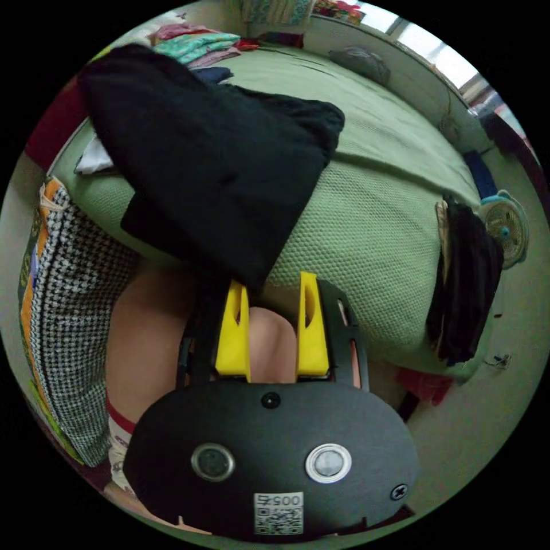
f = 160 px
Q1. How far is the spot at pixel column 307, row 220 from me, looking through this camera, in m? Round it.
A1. 0.22 m

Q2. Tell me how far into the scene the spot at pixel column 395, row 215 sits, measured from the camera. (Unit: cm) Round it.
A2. 24 cm

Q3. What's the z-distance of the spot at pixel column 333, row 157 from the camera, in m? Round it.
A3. 0.23 m

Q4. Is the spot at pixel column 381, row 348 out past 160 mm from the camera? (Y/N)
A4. Y

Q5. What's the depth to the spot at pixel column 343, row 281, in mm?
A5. 210 mm

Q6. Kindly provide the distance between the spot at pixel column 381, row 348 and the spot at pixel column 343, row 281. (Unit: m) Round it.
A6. 0.15 m

